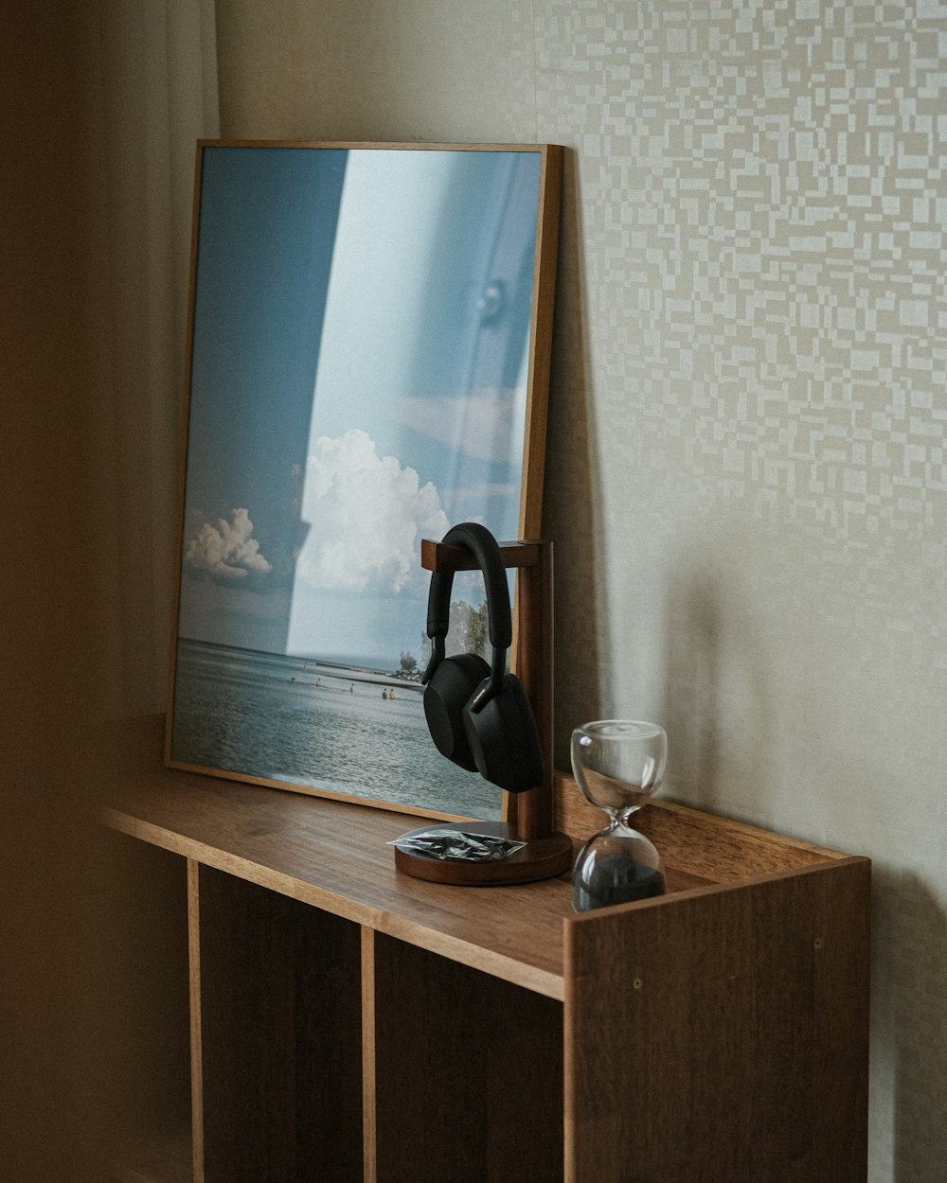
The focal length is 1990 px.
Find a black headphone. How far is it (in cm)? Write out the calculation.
Location: (478, 687)
Edge pixels: (457, 526), (500, 786)
Span in pixels = √((500 − 457)² + (786 − 526)²) = 264 px
Physical span ≈ 20.7 cm
Depth = focal length × physical span ÷ span in pixels = 1990 × 20.7 ÷ 264 = 156.0 cm
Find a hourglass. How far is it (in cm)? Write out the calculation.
Location: (619, 793)
Edge pixels: (612, 902), (621, 719)
Span in pixels = √((621 − 612)² + (902 − 719)²) = 183 px
Physical span ≈ 14.0 cm
Depth = focal length × physical span ÷ span in pixels = 1990 × 14.0 ÷ 183 = 152.2 cm
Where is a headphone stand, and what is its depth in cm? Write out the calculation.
Location: (539, 695)
Edge pixels: (506, 881), (520, 540)
Span in pixels = √((520 − 506)² + (881 − 540)²) = 341 px
Physical span ≈ 28.8 cm
Depth = focal length × physical span ÷ span in pixels = 1990 × 28.8 ÷ 341 = 168.1 cm
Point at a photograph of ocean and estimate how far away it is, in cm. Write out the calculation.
Location: (315, 729)
Edge pixels: (175, 684), (500, 790)
Span in pixels = √((500 − 175)² + (790 − 684)²) = 342 px
Physical span ≈ 32.6 cm
Depth = focal length × physical span ÷ span in pixels = 1990 × 32.6 ÷ 342 = 189.7 cm
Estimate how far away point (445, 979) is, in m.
1.64
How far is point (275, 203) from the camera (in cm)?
192.3
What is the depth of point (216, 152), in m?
1.97
